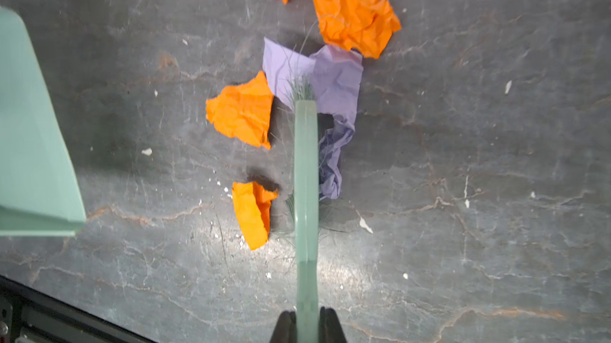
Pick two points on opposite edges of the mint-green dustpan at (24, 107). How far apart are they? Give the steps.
Actual span ≈ 13.9 cm
Edge pixels: (24, 26), (24, 235)
Apparent span = 235 − 26 = 209 px
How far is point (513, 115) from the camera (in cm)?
19.1
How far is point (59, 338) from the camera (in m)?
0.290
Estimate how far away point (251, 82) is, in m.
0.212
